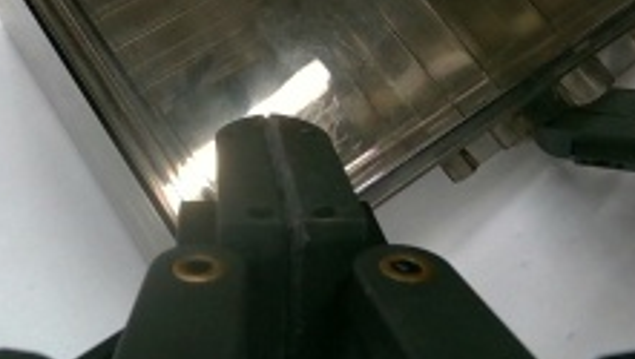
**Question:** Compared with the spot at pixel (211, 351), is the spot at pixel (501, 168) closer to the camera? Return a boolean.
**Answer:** false

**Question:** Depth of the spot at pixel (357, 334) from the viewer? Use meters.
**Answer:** Maybe 0.076 m.

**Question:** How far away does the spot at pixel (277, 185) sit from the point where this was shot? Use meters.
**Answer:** Somewhere near 0.089 m.

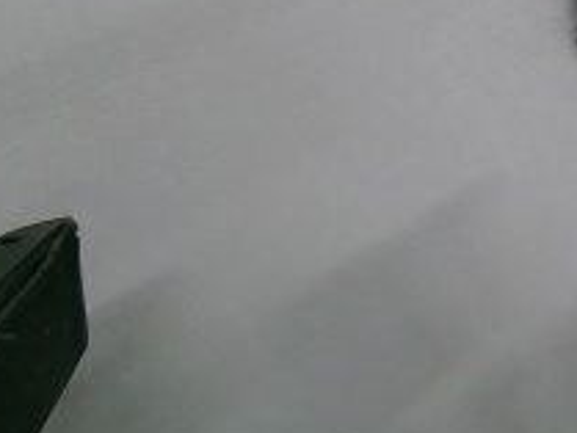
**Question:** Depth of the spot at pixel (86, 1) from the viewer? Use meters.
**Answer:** Maybe 0.143 m.

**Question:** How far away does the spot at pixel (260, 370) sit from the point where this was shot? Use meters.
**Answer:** Somewhere near 0.113 m.

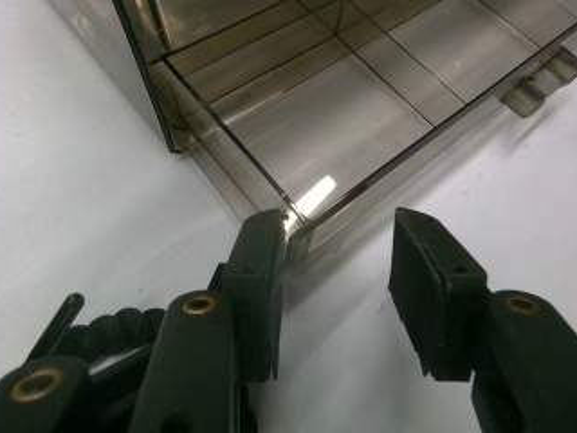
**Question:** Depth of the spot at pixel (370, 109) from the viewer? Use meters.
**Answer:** Maybe 0.150 m.

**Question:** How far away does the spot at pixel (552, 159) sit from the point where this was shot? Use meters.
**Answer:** Somewhere near 0.145 m.

